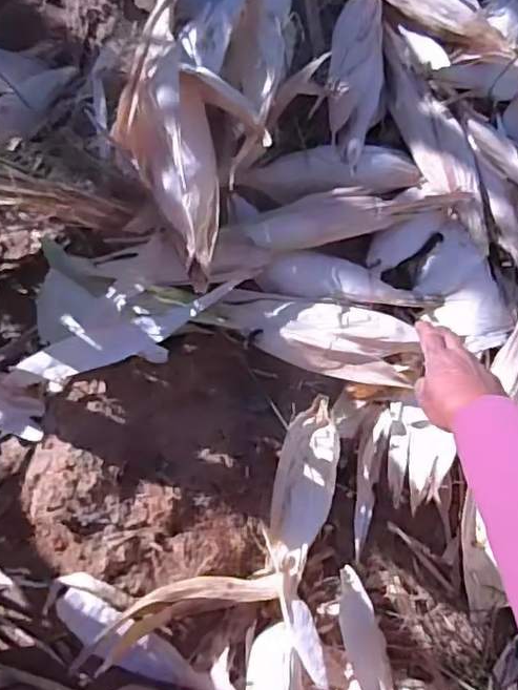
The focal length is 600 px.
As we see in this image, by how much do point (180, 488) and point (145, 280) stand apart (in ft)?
0.712

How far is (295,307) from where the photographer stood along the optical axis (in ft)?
2.107

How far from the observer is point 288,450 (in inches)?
26.41

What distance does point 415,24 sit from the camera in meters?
0.714

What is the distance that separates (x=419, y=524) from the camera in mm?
676

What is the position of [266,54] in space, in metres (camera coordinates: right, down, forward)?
(0.008, -0.303, 0.618)

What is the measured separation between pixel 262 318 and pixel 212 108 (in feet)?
0.732

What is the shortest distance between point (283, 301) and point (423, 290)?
0.550 feet

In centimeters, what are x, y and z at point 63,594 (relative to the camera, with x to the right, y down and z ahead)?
(-19.4, 25.0, 62.2)

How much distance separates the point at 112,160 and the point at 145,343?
0.209 m

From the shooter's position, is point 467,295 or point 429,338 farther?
point 467,295

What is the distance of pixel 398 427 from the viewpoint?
66.6 centimetres

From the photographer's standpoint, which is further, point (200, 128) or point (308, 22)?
point (308, 22)

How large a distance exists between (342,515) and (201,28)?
1.776 feet

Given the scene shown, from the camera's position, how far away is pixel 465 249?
65.6 centimetres

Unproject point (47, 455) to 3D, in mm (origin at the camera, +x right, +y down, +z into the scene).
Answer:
(-216, 113, 639)

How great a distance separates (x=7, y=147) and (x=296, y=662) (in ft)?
2.079

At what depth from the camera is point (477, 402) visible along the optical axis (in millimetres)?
471

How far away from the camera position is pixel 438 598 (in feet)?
2.144

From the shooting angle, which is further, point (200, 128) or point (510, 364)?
point (510, 364)

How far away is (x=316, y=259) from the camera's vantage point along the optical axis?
0.655 metres
